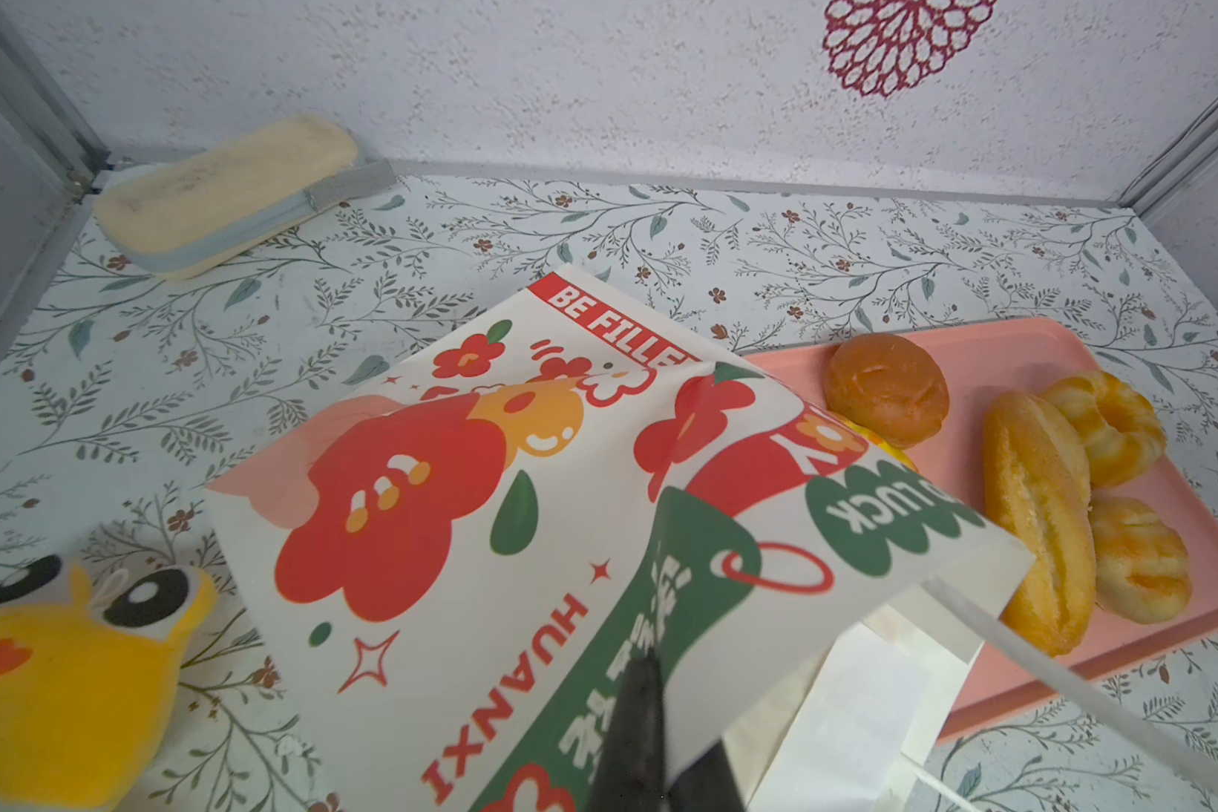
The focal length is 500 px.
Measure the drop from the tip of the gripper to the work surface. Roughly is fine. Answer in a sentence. I'd estimate 23 centimetres.
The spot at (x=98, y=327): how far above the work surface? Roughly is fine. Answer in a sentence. Its height is 0 centimetres.
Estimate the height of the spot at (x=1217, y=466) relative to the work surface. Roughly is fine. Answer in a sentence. Its height is 0 centimetres.
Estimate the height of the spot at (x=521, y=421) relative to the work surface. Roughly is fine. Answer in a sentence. It's 17 centimetres up.
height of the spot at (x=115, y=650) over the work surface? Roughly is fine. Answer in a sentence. Its height is 6 centimetres.
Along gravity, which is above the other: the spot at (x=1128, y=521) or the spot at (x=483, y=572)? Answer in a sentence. It's the spot at (x=483, y=572).
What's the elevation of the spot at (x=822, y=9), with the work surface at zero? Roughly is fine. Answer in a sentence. Its height is 14 centimetres.
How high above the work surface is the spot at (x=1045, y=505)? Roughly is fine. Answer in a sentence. It's 5 centimetres up.
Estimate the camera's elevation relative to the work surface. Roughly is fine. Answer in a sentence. It's 33 centimetres up.
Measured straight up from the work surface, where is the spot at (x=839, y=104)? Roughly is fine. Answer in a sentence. It's 7 centimetres up.
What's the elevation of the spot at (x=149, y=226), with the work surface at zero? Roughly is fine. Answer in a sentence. It's 4 centimetres up.
